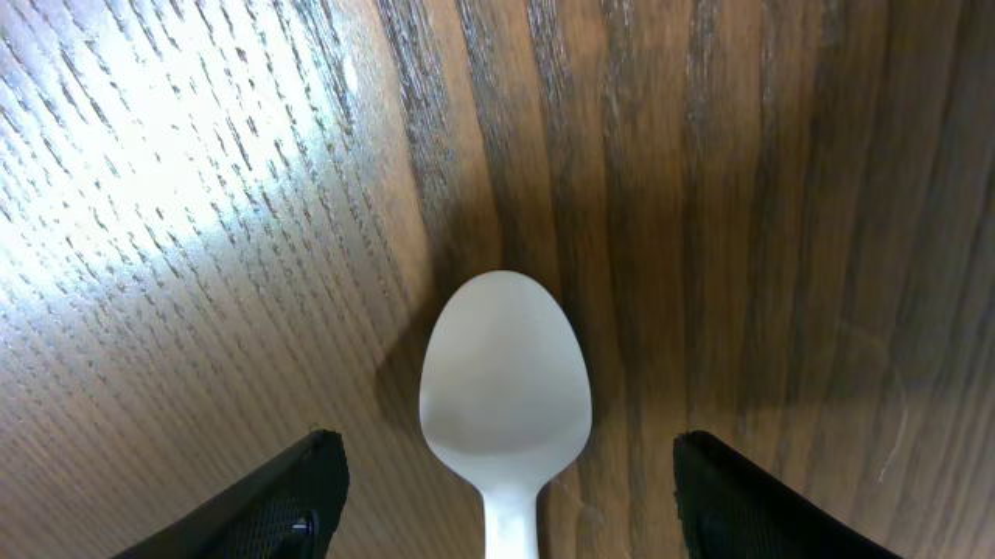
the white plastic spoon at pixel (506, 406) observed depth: 95 millimeters.
